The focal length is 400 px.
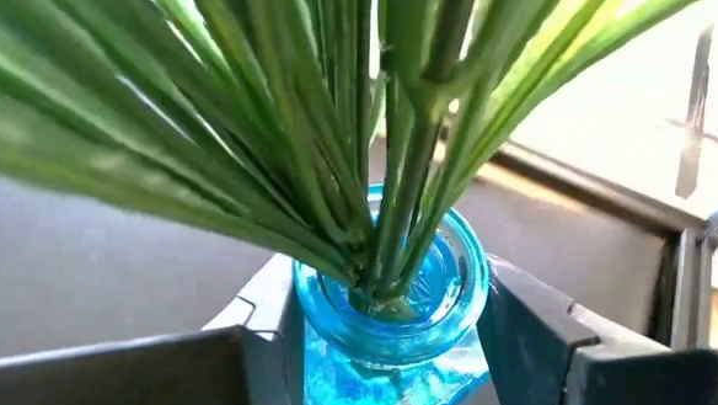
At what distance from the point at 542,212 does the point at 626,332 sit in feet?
0.78

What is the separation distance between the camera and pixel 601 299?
0.813 feet

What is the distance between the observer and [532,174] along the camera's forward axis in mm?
291

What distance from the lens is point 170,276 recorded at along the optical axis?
25.0 centimetres

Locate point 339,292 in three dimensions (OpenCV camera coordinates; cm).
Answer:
(-0.4, 1.9, 8.6)

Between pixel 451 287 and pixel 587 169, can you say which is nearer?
pixel 451 287

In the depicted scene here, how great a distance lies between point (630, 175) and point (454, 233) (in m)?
0.26

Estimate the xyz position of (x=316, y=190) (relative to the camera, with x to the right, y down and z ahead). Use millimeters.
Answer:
(-7, -2, 64)

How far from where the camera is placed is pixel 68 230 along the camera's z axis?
263 millimetres

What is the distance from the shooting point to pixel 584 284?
0.25 metres

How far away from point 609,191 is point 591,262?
0.185 ft

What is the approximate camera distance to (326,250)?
72mm

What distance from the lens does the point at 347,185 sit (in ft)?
0.22

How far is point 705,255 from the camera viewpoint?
243 millimetres

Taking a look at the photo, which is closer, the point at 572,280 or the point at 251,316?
the point at 251,316

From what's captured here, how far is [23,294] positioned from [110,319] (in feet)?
0.18

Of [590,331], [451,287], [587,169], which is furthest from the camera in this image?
[587,169]
